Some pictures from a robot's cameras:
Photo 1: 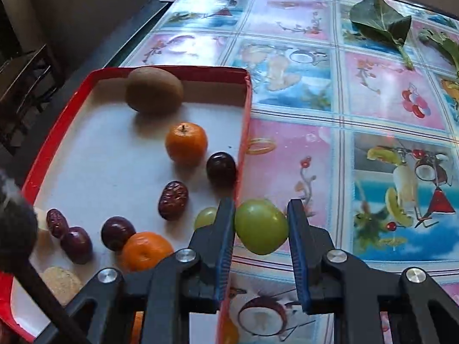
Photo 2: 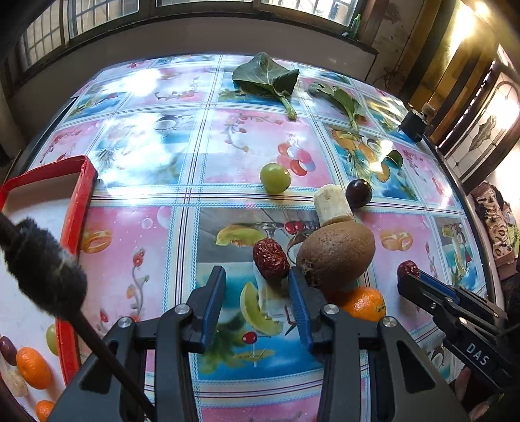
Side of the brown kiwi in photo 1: left.
